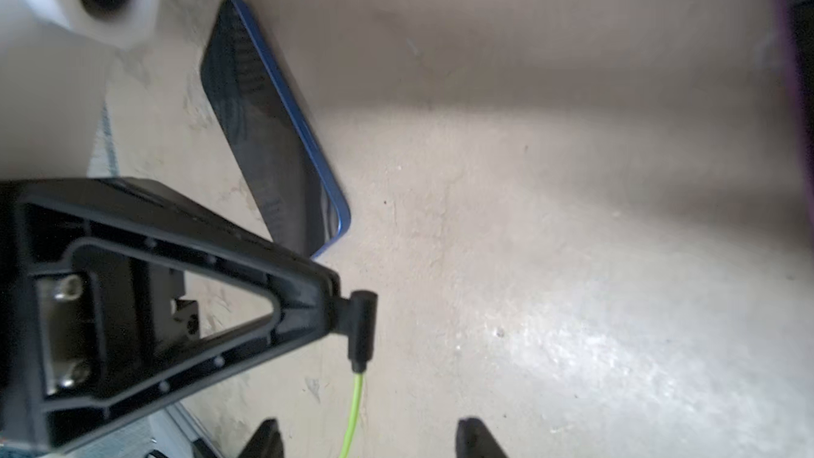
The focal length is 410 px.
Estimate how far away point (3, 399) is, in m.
0.111
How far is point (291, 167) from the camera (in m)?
0.236
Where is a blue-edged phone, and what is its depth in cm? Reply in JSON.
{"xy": [298, 196], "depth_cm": 23.7}
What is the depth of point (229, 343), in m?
0.114
